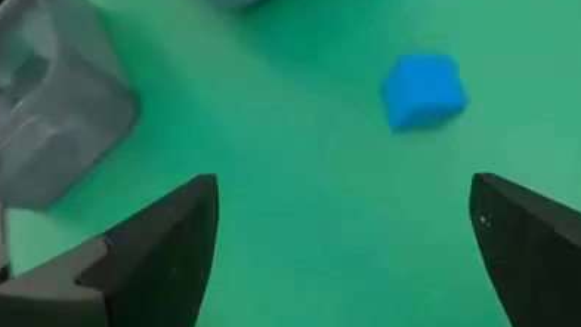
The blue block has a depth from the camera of 0.233 meters.
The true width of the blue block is 0.040 meters.
